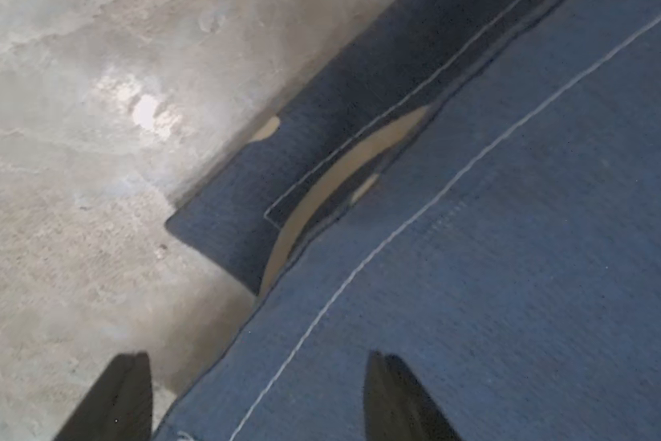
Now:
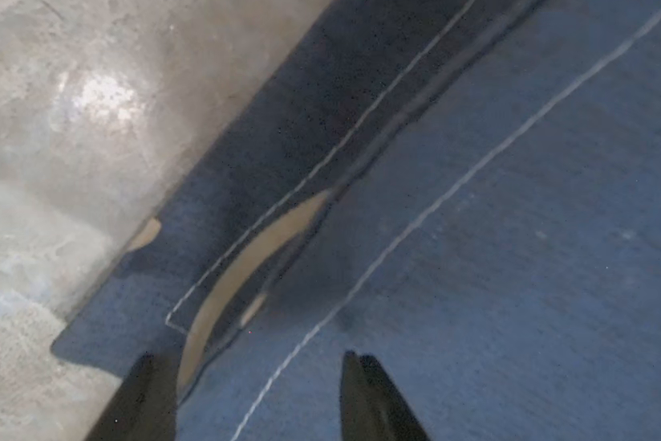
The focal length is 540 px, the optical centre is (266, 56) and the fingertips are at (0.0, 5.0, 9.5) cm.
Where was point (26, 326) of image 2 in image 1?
[140, 208]
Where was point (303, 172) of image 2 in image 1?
[411, 85]
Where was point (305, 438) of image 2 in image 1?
[372, 335]
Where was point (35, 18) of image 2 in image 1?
out of view
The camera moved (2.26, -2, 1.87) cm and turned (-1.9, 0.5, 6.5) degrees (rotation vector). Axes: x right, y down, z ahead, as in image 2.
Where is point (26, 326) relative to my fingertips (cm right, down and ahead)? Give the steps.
Same point in image 1: (140, 208)
Lens distortion: small
Without the rotation = (140, 208) rotated by (1.9, -0.5, -6.5) degrees = (153, 203)
Parallax in x = 153 - 26 = 127 px
Pixels from centre = 153 - 266 = -113 px
Depth = (focal length * move right - pixels from centre * move ahead) / parallax = (540 * 2.26 - (-113) * 1.87) / 127 = (1220.4 - (-211.31)) / 127 = 1431.71 / 127 = 11.3 cm
Right of the camera ~ -5.0 cm
Down from the camera ~ 5.3 cm
Offset = (right, down, depth) - fingertips = (-5.0, 5.3, 11.3) - (0.0, 5.0, 9.5) = (-5.0, 0.3, 1.8) cm
Between the fingers? no
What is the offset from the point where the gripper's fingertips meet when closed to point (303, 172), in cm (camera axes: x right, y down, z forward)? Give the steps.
Same point in image 1: (411, 85)
Lens distortion: small
Without the rotation = (411, 85) rotated by (1.9, -0.5, -6.5) degrees = (407, 51)
Parallax in y = 51 - 172 = -121 px
Pixels from centre = 51 - 56 = -5 px
Depth = (focal length * move down - pixels from centre * move ahead) / parallax = (540 * (-2) - (-5) * 1.87) / (-121) = (-1080 - (-9.35)) / (-121) = -1070.65 / (-121) = 8.8 cm
Right of the camera = (x - centre x) * depth / focal length = (303 - 266) * 8.8 / 540 = 0.6 cm
Down from the camera = (y - centre y) * depth / focal length = (172 - 56) * 8.8 / 540 = 1.9 cm
Offset = (right, down, depth) - fingertips = (0.6, 1.9, 8.8) - (0.0, 5.0, 9.5) = (0.6, -3.1, -0.7) cm
Between the fingers? no
